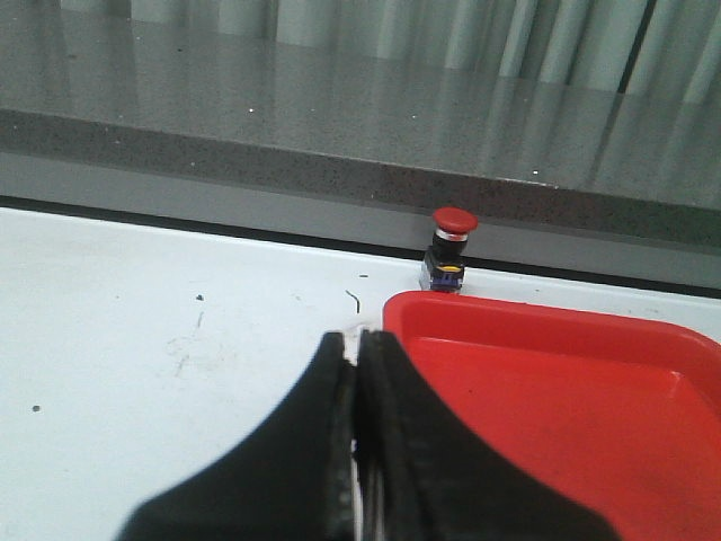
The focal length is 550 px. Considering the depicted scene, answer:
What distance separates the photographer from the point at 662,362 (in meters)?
0.434

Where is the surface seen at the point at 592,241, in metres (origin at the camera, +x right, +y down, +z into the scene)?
(0.225, -0.004, 0.542)

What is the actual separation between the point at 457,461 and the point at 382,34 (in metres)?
1.068

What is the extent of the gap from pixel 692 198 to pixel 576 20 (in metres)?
0.633

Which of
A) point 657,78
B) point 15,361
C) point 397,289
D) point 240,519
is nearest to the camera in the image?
point 240,519

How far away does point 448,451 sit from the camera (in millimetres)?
74

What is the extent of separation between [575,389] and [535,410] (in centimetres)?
4.6

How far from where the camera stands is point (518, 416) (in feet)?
1.200

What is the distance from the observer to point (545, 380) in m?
0.405

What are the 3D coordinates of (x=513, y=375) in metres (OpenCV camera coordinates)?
(0.110, 0.095, 0.404)

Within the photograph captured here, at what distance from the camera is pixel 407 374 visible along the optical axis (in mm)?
99

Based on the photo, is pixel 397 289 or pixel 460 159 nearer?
pixel 397 289

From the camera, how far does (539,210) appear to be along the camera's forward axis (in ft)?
1.713

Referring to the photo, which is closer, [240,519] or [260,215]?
[240,519]

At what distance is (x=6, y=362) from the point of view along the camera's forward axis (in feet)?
1.147

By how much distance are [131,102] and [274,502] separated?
0.580 m

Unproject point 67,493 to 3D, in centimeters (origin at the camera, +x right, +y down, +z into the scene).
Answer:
(-14.5, 12.2, 27.5)

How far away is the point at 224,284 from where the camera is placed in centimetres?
46.4

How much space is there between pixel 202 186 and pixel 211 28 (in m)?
0.669

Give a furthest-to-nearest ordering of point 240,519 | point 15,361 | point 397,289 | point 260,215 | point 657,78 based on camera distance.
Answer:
point 657,78, point 260,215, point 397,289, point 15,361, point 240,519

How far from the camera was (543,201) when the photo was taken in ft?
1.698

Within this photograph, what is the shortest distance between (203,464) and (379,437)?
24.3cm

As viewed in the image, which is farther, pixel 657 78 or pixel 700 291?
pixel 657 78
